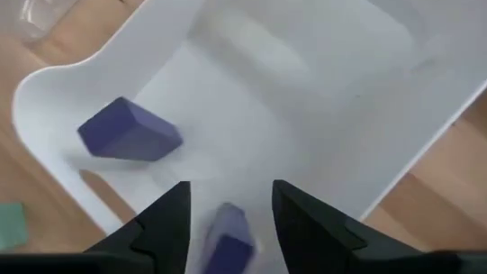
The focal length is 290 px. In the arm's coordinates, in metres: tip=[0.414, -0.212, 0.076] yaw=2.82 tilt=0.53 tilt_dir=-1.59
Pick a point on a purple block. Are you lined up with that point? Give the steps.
Purple block: pixel (126, 133)
Where the gripper would land: (245, 189)
Offset right in the picture ≈ -0.046 m
Offset up in the picture ≈ 0.024 m
Picture right, in the arm's axes = (cos(yaw), sin(yaw)) = (cos(2.82), sin(2.82)) = (-0.949, 0.316)
Picture up, in the arm's axes = (-sin(yaw), cos(yaw)) = (-0.316, -0.949)
Move = offset right · picture right + offset up · picture up = -0.046 · (-0.949, 0.316) + 0.024 · (-0.316, -0.949) = (0.036, -0.037) m
Target = tip + move = (0.414, -0.212) + (0.036, -0.037) = (0.450, -0.249) m
Length of the move = √(0.036² + (-0.037)²) = 0.052 m
Lined up (within 0.02 m)? 0.052 ≥ 0.02, so no
